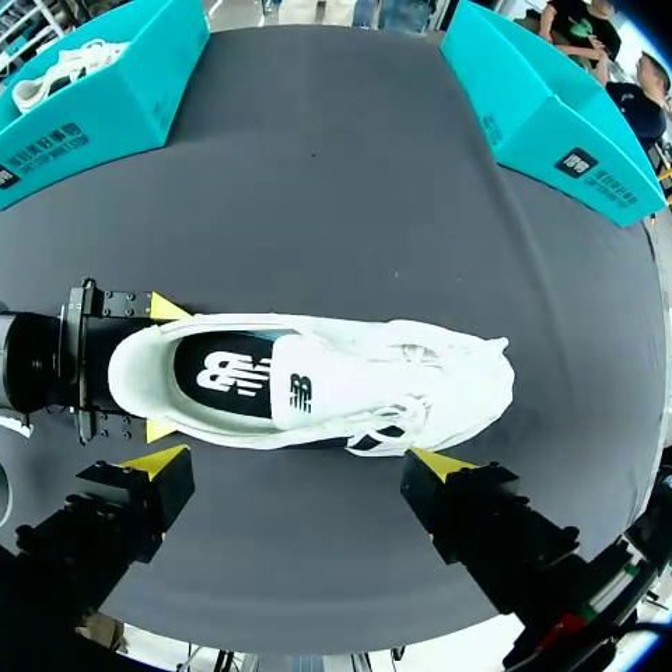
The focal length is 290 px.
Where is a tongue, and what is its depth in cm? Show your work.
Location: (322, 384)
Opposite edges: (270, 382), (401, 382)
Size in the image = 401 − 270 = 131 px
Actual size ≈ 7.5 cm
Depth = focal length × actual size ÷ size in the image = 290 × 7.5 ÷ 131 = 16.6 cm
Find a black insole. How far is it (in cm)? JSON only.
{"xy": [223, 367], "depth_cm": 20.5}
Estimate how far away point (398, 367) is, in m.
0.165
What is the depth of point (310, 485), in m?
0.241
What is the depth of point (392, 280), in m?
0.249
